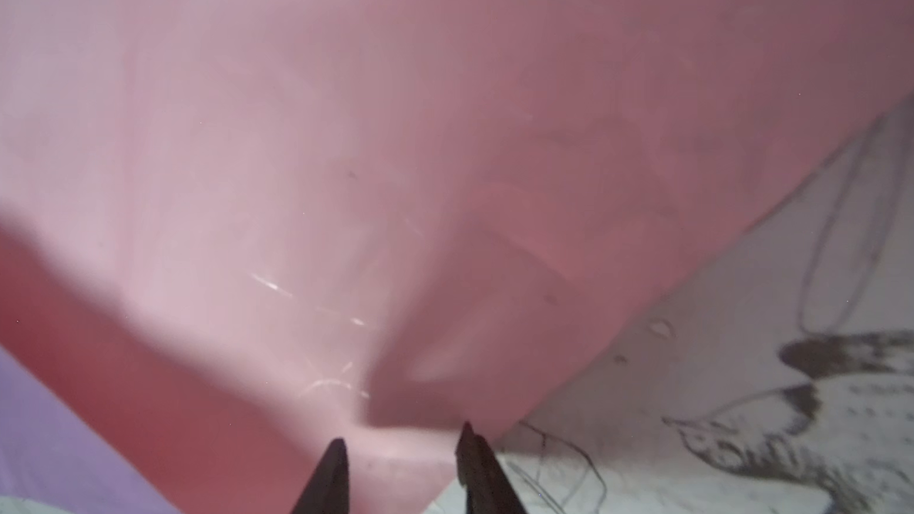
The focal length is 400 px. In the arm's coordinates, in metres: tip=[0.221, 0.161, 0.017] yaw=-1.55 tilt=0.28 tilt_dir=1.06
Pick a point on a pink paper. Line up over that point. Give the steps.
Pink paper: pixel (339, 148)
Going straight down, the gripper lands at: (409, 432)
Gap right in the image: about -0.013 m
Gap up in the image: about 0.068 m
Image right, in the arm's axes = (cos(yaw), sin(yaw)) = (cos(-1.55), sin(-1.55)) = (0.021, -1.000)
Image up, in the arm's axes = (-sin(yaw), cos(yaw)) = (1.000, 0.021)
Move = gap right * image right + gap up * image up = -0.013 * (0.021, -1.000) + 0.068 * (1.000, 0.021) = (0.068, 0.014) m
New position = tip + move = (0.221, 0.161) + (0.068, 0.014) = (0.289, 0.175) m
Length of the move = sqrt(0.068^2 + 0.014^2) = 0.069 m
Lined up before the move (within 0.02 m)? 0.069 >= 0.02, so no
